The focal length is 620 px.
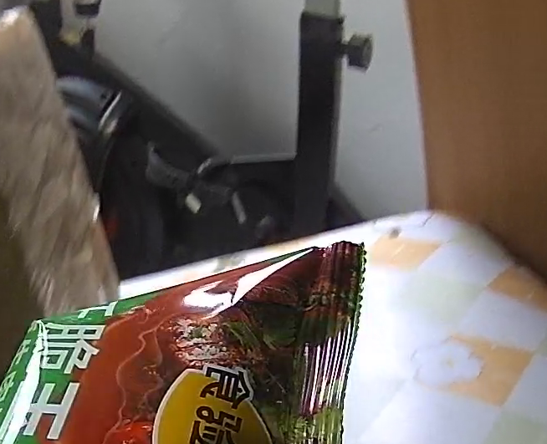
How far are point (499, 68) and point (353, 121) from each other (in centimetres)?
76.0

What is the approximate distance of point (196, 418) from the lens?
10.1 centimetres

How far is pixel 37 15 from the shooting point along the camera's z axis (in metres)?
1.141

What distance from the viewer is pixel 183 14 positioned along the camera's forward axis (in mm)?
1331

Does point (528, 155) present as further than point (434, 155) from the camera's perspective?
No

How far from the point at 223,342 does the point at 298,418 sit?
0.066ft

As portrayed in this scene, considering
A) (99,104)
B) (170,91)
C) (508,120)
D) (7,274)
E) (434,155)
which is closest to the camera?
(7,274)

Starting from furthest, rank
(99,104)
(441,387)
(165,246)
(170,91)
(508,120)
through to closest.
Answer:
(170,91)
(99,104)
(165,246)
(508,120)
(441,387)

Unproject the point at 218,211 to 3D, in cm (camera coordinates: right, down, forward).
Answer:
(-8.1, -1.5, 93.2)

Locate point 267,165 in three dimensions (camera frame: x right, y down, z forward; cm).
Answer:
(-0.9, -9.4, 105.1)

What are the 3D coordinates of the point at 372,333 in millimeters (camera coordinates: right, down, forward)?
(64, 68, 387)

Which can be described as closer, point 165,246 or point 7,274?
point 7,274

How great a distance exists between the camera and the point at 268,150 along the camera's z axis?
1.380 meters

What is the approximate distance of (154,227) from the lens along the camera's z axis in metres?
0.967

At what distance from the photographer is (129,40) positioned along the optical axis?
144.5 cm

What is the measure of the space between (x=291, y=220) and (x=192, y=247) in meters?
0.190

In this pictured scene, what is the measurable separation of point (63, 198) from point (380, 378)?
201 mm

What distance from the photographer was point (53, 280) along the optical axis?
26.0 centimetres

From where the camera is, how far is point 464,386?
12.88 inches

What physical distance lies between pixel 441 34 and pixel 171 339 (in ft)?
1.517

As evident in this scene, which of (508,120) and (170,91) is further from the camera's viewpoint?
(170,91)

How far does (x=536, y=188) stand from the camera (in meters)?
0.510

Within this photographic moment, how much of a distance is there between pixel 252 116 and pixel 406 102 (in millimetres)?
358
